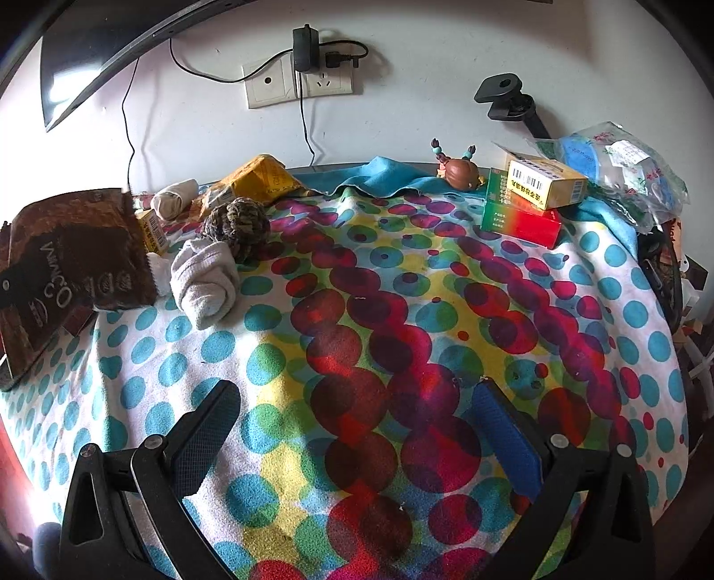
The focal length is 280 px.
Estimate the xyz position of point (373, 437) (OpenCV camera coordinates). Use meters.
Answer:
(0.007, 0.058, 0.109)

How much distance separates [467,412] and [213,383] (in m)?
0.132

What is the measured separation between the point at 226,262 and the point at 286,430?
117mm

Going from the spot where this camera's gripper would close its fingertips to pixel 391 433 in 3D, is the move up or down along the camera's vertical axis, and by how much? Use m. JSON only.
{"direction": "down", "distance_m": 0.020}

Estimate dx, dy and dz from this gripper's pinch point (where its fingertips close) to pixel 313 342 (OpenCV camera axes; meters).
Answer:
(-0.025, -0.015, 0.020)

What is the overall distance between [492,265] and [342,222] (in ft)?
0.443

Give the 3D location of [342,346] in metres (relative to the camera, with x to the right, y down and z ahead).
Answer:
(-0.008, 0.023, 0.146)

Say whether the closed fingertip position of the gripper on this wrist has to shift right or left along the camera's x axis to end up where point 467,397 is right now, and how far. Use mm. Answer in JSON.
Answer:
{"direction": "right", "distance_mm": 51}

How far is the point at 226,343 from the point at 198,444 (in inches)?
3.55

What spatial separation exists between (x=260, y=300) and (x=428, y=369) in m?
0.116

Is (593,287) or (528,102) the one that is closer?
(593,287)

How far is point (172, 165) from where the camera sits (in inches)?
16.13

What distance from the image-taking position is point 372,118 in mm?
360

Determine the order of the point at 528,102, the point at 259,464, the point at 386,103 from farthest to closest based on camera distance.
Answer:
the point at 386,103 → the point at 528,102 → the point at 259,464

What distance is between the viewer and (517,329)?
0.143 m

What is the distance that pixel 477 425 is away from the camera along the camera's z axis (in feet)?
0.350

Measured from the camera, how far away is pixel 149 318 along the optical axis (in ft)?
0.575

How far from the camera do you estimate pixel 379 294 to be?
0.571 feet

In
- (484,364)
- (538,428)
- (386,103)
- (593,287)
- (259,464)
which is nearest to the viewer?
(538,428)

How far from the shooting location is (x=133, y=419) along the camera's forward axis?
11.3 centimetres

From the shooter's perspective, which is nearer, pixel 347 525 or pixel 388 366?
pixel 347 525

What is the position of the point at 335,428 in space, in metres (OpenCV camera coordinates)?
(-0.009, 0.056, 0.113)

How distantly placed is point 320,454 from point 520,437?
0.079 m

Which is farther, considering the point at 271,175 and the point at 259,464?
the point at 271,175

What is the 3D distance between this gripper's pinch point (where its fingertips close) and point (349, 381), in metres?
0.005

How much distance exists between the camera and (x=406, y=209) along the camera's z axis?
0.264 metres

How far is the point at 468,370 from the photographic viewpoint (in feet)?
0.420
